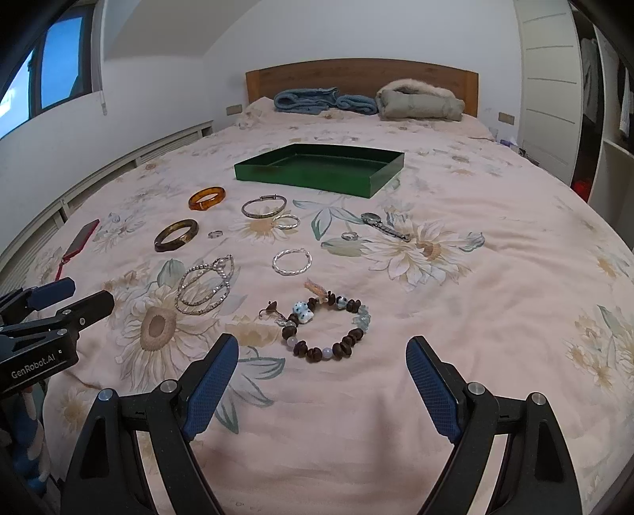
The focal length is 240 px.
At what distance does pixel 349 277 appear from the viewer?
0.736 feet

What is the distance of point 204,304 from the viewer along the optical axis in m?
0.21

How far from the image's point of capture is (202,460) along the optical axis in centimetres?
11.0

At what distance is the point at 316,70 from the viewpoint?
4.689 ft

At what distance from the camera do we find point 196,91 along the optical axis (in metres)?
1.51

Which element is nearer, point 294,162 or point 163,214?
point 163,214

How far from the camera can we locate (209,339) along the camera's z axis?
0.575ft

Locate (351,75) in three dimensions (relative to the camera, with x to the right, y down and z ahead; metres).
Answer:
(0.218, -1.467, 1.408)

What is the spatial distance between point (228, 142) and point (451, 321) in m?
1.20

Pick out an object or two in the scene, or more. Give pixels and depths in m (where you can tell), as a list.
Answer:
- open green tray (372, 185): 0.348 m
- twisted silver bracelet (292, 261)
- watch (384, 226): 0.295 m
- amber bangle (206, 197)
- dark brown bangle (176, 234)
- brown bead bracelet (328, 330)

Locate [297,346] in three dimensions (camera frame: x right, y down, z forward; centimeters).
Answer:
(-1.8, 5.4, 16.9)

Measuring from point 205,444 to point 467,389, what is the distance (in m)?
0.16

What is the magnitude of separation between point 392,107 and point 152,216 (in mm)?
1341

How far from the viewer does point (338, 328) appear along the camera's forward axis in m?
0.18

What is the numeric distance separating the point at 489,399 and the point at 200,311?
0.22 metres

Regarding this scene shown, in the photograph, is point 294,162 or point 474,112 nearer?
point 294,162

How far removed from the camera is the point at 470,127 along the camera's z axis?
3.552 feet
